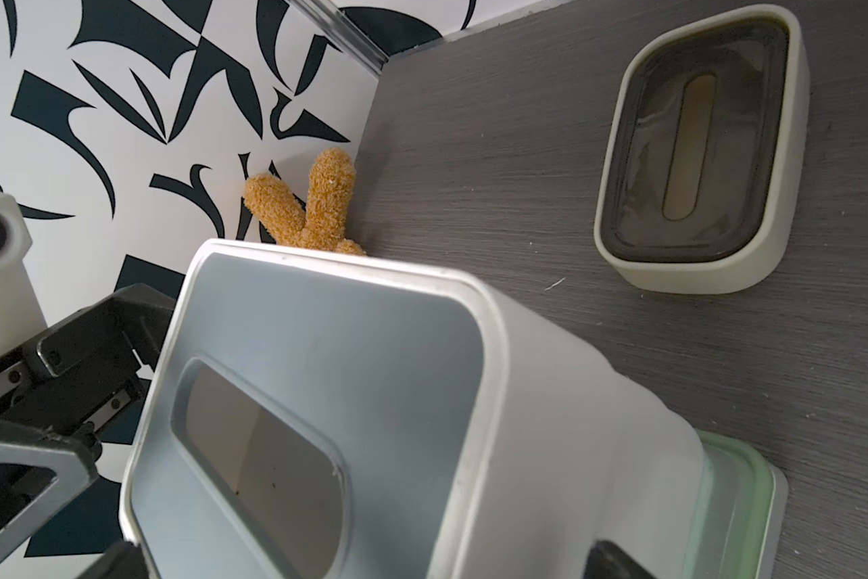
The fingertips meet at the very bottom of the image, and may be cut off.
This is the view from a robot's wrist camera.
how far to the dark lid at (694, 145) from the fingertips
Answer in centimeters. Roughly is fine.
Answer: 40 centimeters.
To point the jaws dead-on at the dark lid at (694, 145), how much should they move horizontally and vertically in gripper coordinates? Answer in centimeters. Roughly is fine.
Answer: Right 25 centimeters and up 3 centimeters.
